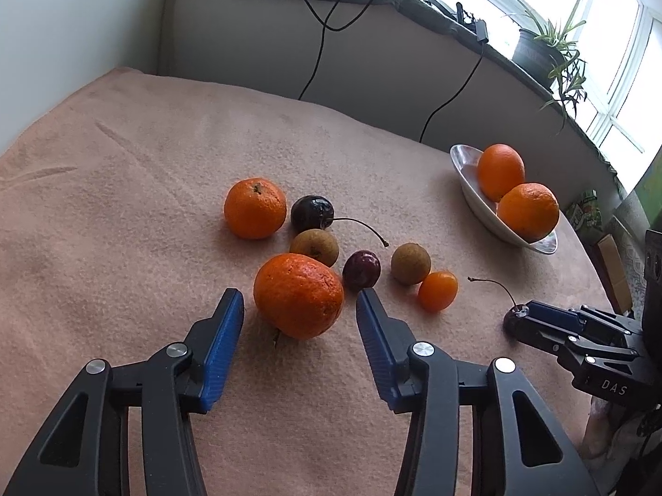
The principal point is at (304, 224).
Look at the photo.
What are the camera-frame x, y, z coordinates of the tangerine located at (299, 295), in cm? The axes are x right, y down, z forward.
[0.0, 2.9, 11.0]
